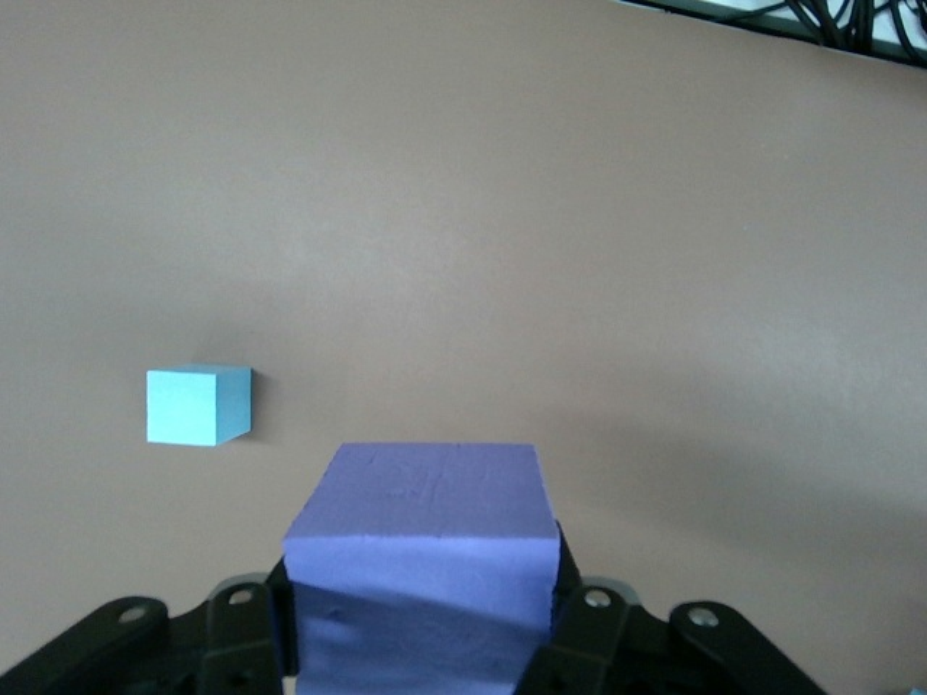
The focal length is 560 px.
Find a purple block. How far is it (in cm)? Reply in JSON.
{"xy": [422, 572], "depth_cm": 11.6}
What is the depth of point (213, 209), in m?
0.499
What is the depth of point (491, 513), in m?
0.124
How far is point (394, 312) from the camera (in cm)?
49.1
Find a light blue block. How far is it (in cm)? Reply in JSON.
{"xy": [197, 407], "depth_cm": 45.1}
